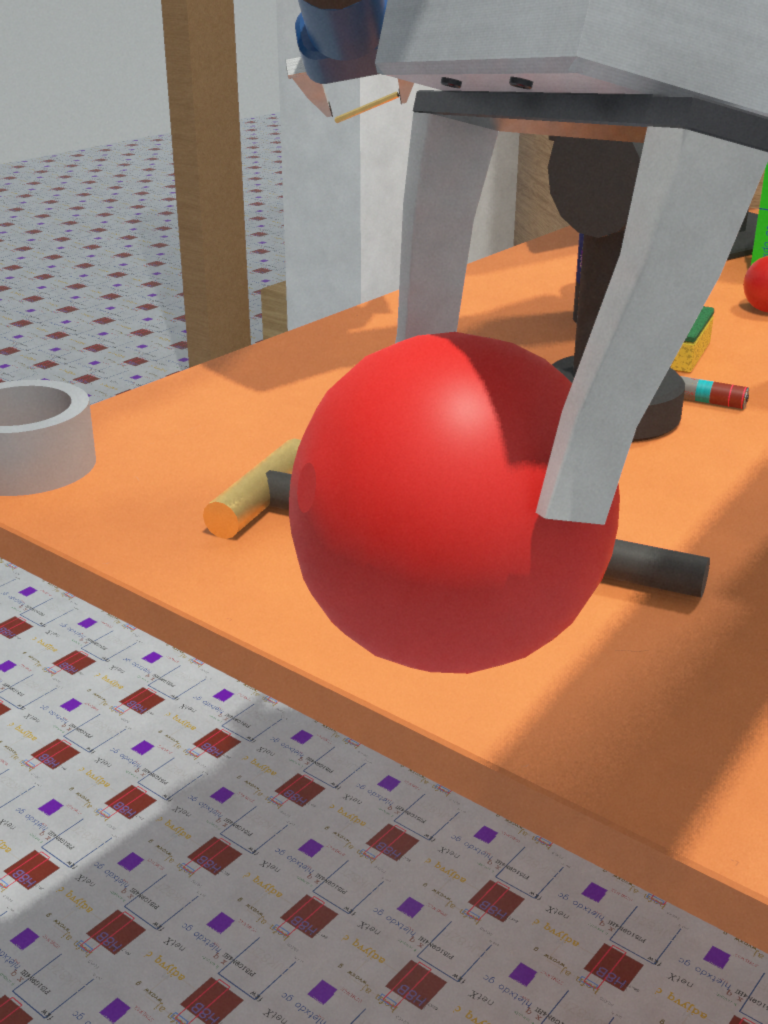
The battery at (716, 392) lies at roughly 0.99 m from the camera.
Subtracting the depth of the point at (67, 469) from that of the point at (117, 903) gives 0.68 m.
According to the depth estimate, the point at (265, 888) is 1.56 m from the camera.
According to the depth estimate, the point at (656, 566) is 0.72 m from the camera.
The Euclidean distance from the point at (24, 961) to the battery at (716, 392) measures 1.07 m.
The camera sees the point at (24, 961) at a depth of 1.46 m.
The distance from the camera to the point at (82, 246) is 4.33 m.
